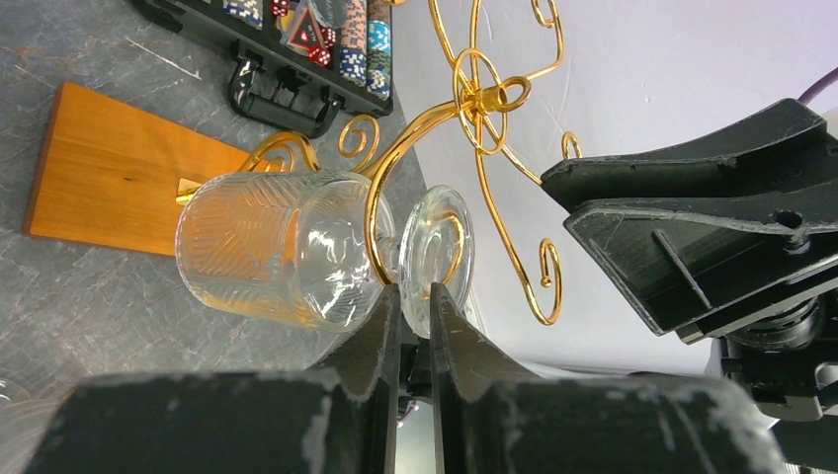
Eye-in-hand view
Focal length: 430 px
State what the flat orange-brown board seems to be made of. It seems to be made of wood.
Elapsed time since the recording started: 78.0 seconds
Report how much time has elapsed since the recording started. 78.0 seconds have elapsed since the recording started.
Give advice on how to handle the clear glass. Grip it gently and lift it slowly, since it could crack or slip.
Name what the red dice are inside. An open black case
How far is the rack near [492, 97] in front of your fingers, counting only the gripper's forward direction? 11.4cm.
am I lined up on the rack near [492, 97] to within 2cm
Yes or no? No.
